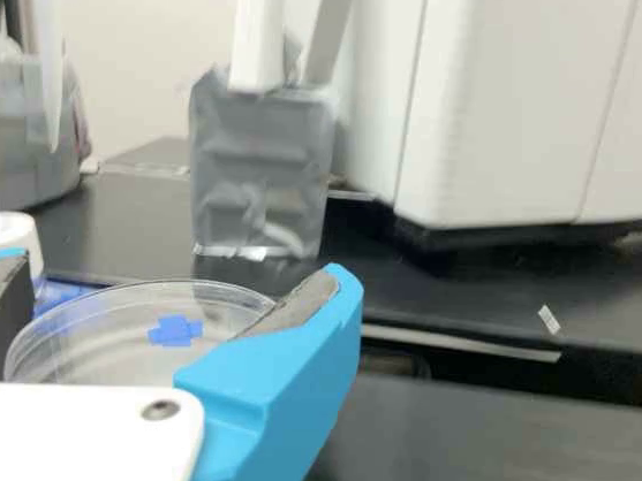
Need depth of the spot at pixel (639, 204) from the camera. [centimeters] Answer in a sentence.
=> The spot at pixel (639, 204) has a depth from the camera of 38.3 cm.
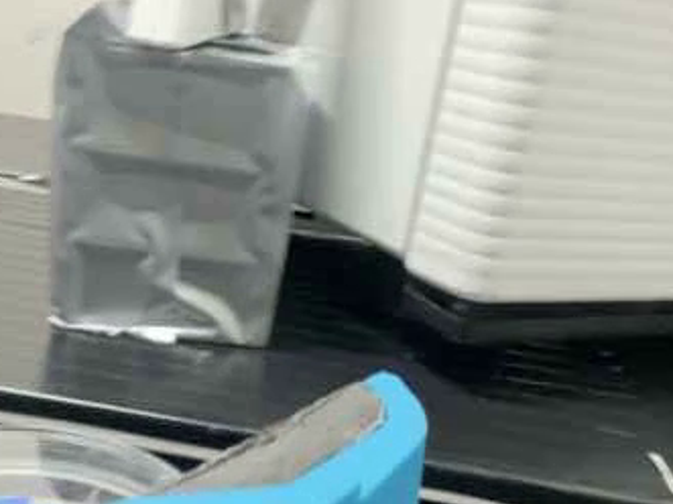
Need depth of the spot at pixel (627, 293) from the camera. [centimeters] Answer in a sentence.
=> The spot at pixel (627, 293) has a depth from the camera of 34.9 cm.
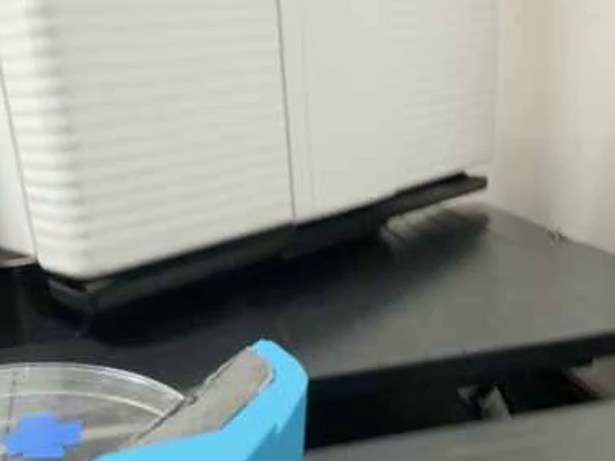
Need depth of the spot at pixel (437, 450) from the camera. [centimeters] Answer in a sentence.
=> The spot at pixel (437, 450) has a depth from the camera of 21.6 cm.
